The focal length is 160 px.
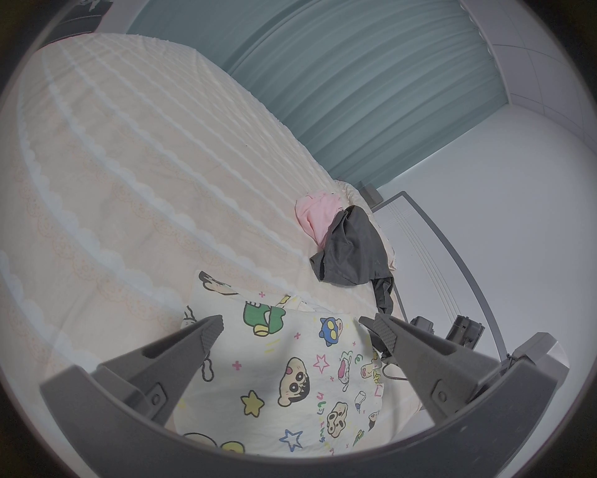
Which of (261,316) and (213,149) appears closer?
(261,316)

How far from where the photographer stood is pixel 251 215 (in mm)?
250

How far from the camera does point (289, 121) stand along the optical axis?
1153mm

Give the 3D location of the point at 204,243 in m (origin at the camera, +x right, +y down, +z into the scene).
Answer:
(-0.104, 0.005, 0.163)

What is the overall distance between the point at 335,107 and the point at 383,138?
1.751 ft

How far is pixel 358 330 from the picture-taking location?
0.826 ft

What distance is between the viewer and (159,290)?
0.346 ft

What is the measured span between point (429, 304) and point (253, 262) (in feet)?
3.159

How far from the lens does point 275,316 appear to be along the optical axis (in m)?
0.151

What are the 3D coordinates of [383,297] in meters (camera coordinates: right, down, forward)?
(0.303, 0.205, 0.514)

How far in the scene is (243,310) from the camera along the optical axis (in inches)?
5.16

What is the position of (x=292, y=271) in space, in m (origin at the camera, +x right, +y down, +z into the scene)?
(-0.009, 0.052, 0.260)

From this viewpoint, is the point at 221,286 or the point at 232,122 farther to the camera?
the point at 232,122

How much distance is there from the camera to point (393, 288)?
889 millimetres

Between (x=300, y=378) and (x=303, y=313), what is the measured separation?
2.94 inches

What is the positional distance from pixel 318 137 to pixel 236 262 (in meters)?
1.416

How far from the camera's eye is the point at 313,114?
1114 millimetres

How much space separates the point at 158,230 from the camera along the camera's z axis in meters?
0.127

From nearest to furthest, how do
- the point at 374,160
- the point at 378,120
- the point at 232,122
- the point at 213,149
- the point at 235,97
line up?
the point at 213,149, the point at 232,122, the point at 235,97, the point at 378,120, the point at 374,160

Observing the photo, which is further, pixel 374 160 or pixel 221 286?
pixel 374 160

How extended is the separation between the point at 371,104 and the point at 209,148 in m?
1.445

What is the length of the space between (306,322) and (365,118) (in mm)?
1556

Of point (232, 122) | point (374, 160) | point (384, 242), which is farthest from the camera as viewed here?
point (374, 160)
